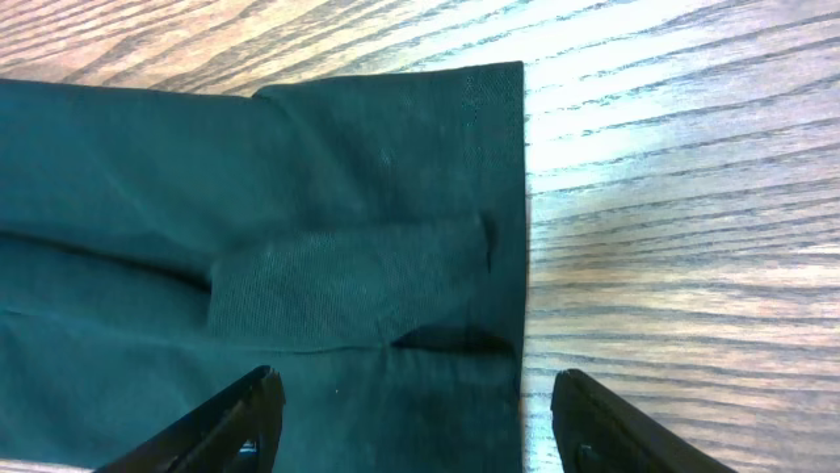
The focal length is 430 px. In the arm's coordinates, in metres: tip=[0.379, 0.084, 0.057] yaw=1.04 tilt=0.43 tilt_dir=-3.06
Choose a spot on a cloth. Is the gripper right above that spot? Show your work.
Cloth: pixel (278, 229)
Going straight down, the gripper lands at: (460, 318)
Error right in the image: about -0.072 m
Error up in the image: about 0.031 m
Image right, in the arm's axes = (cos(yaw), sin(yaw)) = (cos(1.04), sin(1.04)) = (0.506, 0.862)
Image up, in the arm's axes = (-sin(yaw), cos(yaw)) = (-0.862, 0.506)
Move = error right * image right + error up * image up = -0.072 * (0.506, 0.862) + 0.031 * (-0.862, 0.506) = (-0.063, -0.046) m
New position = tip + move = (0.379, 0.084) + (-0.063, -0.046) = (0.316, 0.038) m
Length of the move = sqrt((-0.063)^2 + (-0.046)^2) = 0.078 m
Lined up (within 0.02 m)? 0.078 >= 0.02, so no
